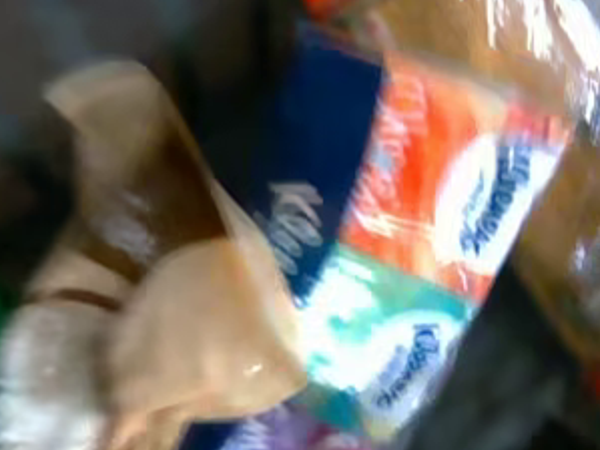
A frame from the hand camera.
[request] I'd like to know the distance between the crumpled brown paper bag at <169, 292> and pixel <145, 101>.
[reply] 0.089 meters
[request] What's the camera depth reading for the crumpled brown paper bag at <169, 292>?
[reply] 0.163 meters
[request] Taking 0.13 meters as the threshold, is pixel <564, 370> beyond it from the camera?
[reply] yes
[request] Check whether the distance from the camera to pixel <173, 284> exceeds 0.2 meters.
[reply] no
